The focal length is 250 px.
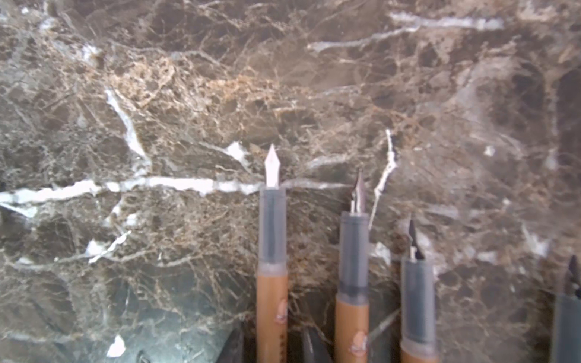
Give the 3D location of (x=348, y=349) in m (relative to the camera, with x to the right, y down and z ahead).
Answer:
(0.020, 0.055, 0.090)

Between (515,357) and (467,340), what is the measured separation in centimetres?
1.8

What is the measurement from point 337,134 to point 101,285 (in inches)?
4.57

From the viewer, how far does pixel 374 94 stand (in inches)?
4.36

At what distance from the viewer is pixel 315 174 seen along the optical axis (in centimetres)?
10.7

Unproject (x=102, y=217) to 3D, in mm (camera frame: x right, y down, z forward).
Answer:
(-81, 15, 102)

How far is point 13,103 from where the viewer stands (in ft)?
0.34

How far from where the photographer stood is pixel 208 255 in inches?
4.02

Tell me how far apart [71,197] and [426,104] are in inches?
6.20

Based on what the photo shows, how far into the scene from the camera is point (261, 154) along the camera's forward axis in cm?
10.7

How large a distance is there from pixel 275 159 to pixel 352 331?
66mm

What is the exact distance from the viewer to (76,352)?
0.10 meters

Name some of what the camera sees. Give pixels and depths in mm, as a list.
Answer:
- tan pen [272,298]: 92 mm

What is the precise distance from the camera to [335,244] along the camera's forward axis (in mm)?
104

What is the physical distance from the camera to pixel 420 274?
95mm
